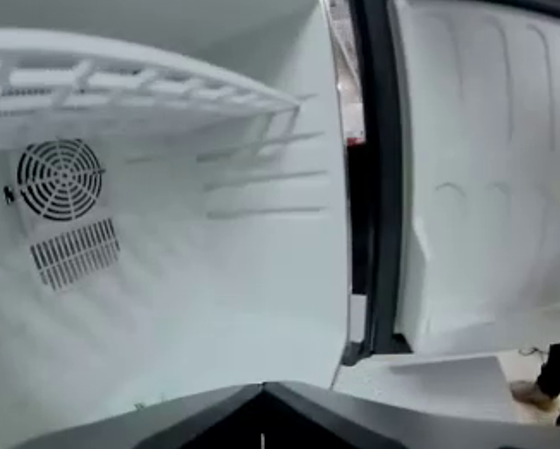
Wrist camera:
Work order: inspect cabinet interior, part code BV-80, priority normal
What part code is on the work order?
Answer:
BV-80
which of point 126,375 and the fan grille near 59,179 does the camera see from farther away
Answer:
It would be point 126,375.
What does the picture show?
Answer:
It shows the white, nearly empty inside of a fridge-like cabinet with a shelf, seen from a gripper's camera.
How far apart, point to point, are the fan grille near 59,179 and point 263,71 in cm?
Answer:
Roughly 23.4 cm in a straight line.
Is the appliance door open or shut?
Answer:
The door is open.
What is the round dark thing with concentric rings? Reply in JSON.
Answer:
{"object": "fan grille"}
